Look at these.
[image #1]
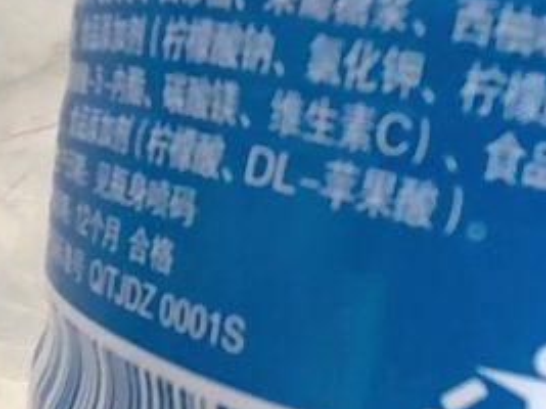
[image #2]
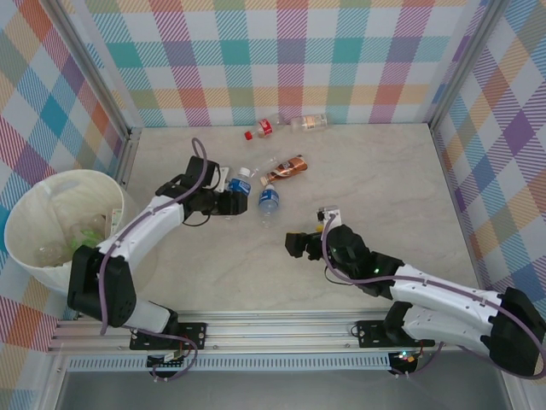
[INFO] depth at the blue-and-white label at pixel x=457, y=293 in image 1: 5.2 centimetres
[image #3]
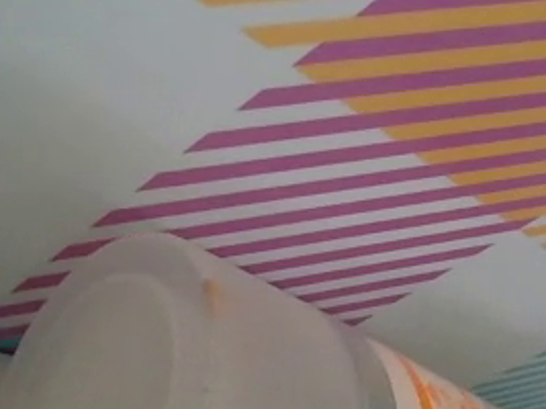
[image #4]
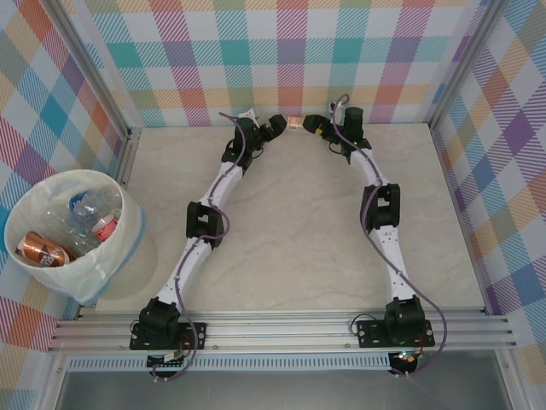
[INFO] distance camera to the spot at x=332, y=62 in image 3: 12.9 centimetres
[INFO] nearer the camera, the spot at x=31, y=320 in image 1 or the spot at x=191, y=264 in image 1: the spot at x=191, y=264 in image 1
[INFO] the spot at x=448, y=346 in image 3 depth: 23.6 centimetres
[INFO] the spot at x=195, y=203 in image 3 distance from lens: 15.0 centimetres
